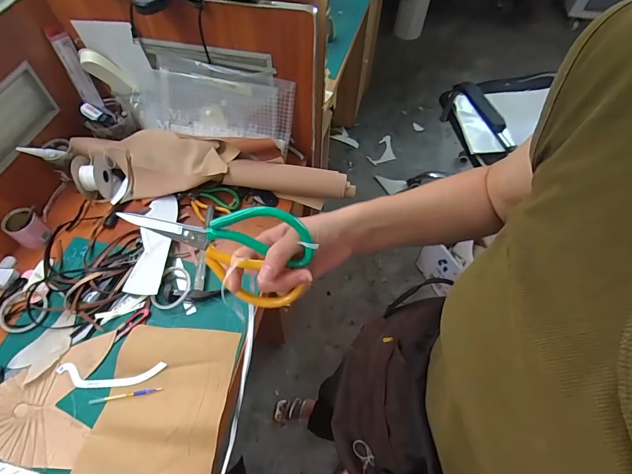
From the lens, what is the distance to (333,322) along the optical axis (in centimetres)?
140.6

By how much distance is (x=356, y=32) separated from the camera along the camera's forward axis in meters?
1.38

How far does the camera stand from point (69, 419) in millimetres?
575

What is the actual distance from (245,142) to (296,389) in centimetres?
93.4

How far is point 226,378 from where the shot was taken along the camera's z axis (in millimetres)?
623

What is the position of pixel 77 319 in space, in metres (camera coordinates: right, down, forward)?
(-0.460, 0.158, 0.655)

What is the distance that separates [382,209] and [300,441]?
3.528 ft

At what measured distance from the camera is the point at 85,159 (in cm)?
78.3

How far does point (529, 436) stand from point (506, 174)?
0.27m

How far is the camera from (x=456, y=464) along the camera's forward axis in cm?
31.9

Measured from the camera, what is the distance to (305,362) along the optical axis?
4.438 feet

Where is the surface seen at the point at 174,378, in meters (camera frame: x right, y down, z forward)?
(-0.255, 0.252, 0.618)

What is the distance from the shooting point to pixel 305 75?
754 millimetres

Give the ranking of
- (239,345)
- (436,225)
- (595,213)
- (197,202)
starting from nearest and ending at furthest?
(595,213)
(436,225)
(239,345)
(197,202)

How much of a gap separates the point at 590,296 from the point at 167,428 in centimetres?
61.0

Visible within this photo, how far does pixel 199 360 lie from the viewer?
0.64 m

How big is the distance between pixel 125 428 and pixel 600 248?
0.67 metres

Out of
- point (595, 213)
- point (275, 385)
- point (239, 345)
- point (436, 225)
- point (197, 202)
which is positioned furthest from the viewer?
point (275, 385)

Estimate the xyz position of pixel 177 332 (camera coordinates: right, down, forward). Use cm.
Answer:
(-26.6, 18.1, 66.2)

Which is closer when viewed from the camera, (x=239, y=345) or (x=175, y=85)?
(x=239, y=345)

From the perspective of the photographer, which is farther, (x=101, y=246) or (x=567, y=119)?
(x=101, y=246)

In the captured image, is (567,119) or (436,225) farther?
(436,225)

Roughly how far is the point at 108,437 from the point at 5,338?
0.29 meters
